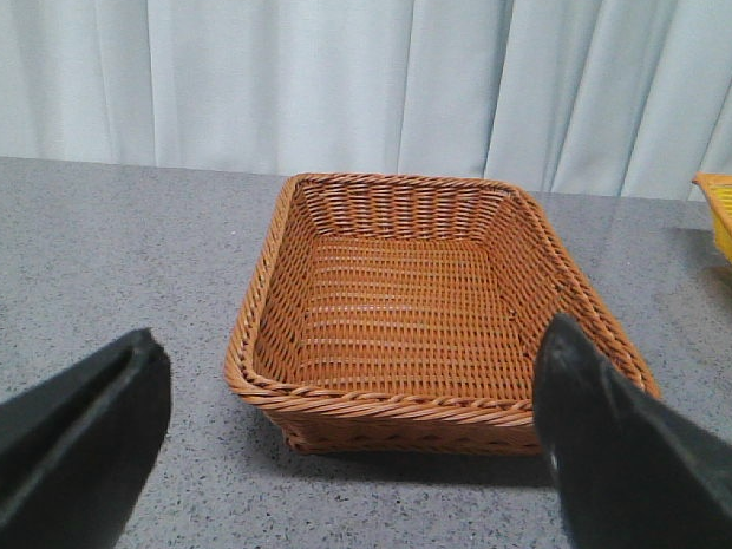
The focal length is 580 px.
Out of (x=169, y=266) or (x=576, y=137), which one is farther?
(x=576, y=137)

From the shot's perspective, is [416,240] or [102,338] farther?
[416,240]

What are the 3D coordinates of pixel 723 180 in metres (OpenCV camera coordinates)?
(0.385, -0.102, 0.624)

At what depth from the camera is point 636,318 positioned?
0.515 meters

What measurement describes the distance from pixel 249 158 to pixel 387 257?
0.301m

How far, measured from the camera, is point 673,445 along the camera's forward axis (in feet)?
0.236

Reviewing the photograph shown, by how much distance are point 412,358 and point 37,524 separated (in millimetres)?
366

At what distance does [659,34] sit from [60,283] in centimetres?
70.7

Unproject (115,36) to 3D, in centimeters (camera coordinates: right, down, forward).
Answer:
(-29.6, -28.1, 67.7)

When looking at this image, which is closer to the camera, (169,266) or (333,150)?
(169,266)

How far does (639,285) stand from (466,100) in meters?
0.306

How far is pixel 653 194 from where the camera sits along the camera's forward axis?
790 millimetres

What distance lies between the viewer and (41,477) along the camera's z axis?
68mm

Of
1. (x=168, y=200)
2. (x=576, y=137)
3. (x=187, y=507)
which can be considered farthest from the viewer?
(x=576, y=137)

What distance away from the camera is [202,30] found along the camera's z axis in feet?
2.218

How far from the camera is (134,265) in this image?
1.761 ft

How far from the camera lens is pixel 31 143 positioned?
74.7 cm

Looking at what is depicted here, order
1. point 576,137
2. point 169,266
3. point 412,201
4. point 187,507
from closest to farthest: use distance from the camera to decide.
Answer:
point 187,507 < point 169,266 < point 412,201 < point 576,137

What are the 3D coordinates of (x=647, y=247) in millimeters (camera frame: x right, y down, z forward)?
(315, -31, 651)

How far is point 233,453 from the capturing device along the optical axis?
1.152 ft

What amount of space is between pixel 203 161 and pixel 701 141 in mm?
650

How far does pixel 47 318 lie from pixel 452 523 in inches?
13.33

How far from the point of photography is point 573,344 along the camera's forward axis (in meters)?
0.095
